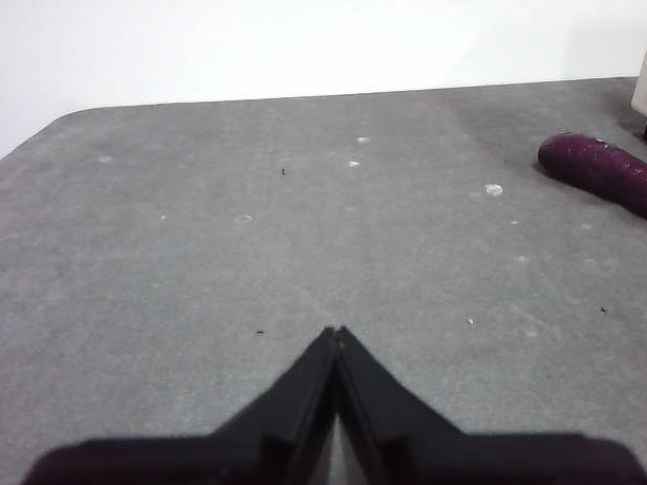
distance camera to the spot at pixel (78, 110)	0.737 m
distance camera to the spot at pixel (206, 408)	0.256 m
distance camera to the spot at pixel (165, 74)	0.714 m
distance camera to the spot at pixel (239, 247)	0.385 m
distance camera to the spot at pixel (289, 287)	0.338 m
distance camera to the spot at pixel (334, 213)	0.422 m
